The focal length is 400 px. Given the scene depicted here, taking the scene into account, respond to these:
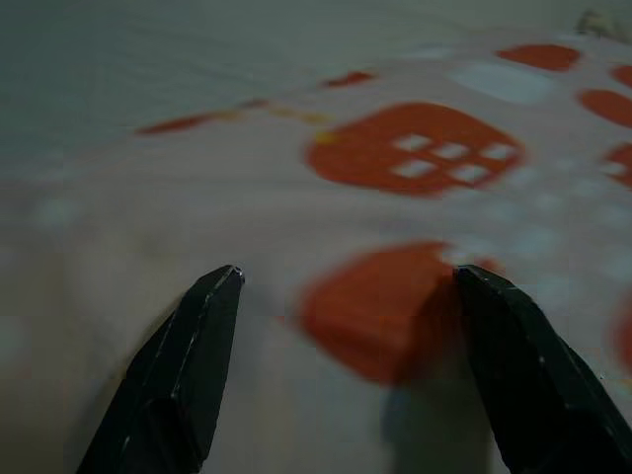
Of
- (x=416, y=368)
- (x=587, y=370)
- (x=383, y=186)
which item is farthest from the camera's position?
(x=383, y=186)

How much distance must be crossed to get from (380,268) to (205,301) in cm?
5.1

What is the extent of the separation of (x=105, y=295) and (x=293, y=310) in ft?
0.167

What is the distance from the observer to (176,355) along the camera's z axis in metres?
0.074

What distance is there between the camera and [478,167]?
0.153m

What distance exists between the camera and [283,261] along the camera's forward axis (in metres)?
0.117

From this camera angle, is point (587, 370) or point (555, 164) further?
point (555, 164)

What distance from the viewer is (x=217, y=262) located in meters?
0.119

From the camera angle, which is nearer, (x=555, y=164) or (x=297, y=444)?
(x=297, y=444)

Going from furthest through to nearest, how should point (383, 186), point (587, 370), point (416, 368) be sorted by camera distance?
1. point (383, 186)
2. point (416, 368)
3. point (587, 370)

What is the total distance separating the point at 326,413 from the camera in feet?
0.313

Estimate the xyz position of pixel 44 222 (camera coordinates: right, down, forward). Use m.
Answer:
(-0.080, -0.004, 0.117)

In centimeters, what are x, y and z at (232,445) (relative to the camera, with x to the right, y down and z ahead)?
(-2.0, 4.8, 9.1)

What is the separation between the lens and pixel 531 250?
0.127m

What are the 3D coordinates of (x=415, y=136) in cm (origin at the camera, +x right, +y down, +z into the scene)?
(3.9, -4.1, 16.5)

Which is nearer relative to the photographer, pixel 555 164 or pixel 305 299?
pixel 305 299

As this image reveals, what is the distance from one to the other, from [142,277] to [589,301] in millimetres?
127

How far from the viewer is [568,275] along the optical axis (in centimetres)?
12.1

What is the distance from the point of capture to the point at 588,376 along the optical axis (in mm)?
70

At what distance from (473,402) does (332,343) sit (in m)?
0.036

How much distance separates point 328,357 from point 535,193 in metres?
0.100

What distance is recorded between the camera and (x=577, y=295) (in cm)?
11.5
